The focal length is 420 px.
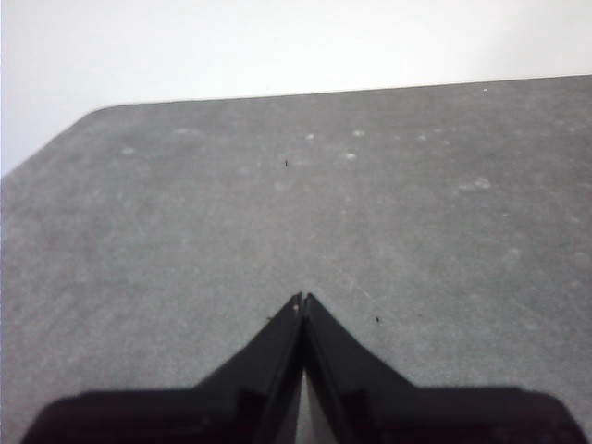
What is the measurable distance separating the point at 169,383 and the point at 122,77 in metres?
0.615

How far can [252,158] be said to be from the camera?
1.667 feet

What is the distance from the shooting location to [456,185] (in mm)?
422

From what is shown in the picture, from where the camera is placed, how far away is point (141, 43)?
0.678 m

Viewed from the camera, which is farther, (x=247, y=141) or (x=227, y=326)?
(x=247, y=141)

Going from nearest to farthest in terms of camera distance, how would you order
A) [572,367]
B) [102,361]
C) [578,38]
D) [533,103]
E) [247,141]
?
1. [572,367]
2. [102,361]
3. [247,141]
4. [533,103]
5. [578,38]

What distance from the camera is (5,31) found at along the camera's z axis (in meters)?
0.664

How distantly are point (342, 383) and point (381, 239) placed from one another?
0.281 m

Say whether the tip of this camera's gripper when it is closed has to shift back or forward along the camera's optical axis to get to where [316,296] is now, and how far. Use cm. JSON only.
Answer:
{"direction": "forward", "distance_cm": 16.9}

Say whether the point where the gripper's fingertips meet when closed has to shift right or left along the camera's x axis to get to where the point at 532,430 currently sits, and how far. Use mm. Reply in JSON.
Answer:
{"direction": "right", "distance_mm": 29}

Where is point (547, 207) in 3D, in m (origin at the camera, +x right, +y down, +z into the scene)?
(0.218, -0.014, 0.378)

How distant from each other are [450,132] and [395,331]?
0.349 metres

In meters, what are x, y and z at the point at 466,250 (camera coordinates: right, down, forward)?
(0.130, 0.022, 0.335)

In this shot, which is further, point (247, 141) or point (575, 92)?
point (575, 92)

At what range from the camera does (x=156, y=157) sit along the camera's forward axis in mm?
529

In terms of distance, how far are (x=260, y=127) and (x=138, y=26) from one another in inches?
10.71

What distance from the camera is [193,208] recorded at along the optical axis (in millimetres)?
417

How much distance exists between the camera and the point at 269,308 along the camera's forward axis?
0.295 meters

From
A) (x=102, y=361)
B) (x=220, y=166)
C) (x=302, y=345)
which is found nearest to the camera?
(x=302, y=345)

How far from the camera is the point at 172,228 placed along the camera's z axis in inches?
15.34

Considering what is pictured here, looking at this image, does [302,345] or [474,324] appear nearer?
[302,345]

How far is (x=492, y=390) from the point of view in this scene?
0.057 meters

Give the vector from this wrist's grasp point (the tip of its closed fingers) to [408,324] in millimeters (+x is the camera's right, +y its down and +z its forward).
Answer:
(69, 39, 141)

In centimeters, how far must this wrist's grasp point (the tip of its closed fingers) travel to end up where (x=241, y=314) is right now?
16.8

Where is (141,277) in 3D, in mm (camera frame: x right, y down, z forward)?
(-127, 43, 331)

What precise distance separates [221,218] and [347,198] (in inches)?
4.88

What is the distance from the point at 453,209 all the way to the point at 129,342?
289 millimetres
